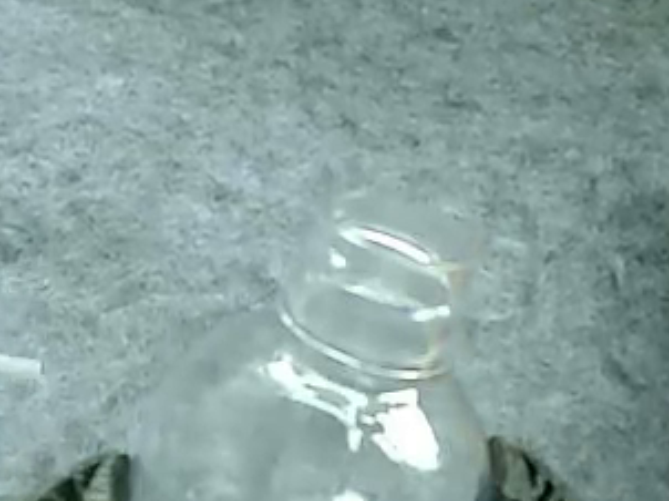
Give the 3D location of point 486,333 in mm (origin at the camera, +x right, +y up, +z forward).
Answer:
(35, -19, 229)

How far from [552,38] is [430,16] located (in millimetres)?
36

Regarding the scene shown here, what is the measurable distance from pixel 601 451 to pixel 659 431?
0.015 m

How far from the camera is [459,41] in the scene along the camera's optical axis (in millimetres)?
289

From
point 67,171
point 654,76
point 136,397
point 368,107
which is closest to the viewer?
point 136,397

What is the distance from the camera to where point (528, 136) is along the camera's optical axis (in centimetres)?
27.0

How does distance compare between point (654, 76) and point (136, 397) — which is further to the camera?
point (654, 76)

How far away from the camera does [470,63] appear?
0.932ft

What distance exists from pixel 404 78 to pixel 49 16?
3.87 inches

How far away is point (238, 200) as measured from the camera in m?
0.243

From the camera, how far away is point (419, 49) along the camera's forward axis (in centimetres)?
28.4

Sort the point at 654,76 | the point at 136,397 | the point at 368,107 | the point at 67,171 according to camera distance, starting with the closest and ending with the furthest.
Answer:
the point at 136,397, the point at 67,171, the point at 368,107, the point at 654,76

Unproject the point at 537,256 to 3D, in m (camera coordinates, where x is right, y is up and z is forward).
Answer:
(0.049, -0.001, 0.245)

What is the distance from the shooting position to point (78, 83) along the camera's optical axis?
259mm

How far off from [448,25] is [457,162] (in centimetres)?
5.3

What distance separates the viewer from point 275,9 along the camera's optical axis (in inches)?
11.29

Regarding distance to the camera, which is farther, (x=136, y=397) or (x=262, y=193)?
(x=262, y=193)

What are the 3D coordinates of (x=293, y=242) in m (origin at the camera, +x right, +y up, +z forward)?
(-0.010, 0.002, 0.237)

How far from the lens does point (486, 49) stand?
288 mm

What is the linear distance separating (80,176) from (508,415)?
115 millimetres

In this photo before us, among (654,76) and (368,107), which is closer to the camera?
(368,107)

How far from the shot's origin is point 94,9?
27.6 cm

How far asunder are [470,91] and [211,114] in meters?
0.072
